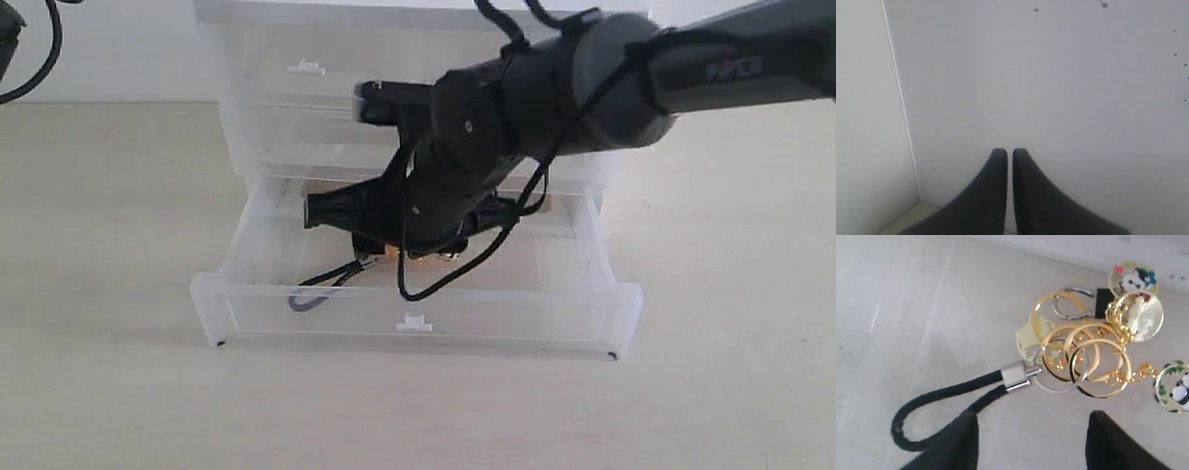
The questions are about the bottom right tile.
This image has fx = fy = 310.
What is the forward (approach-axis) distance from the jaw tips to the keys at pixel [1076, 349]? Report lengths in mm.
That'd be 41 mm.
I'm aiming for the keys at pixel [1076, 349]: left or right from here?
Right, as far as I can tell.
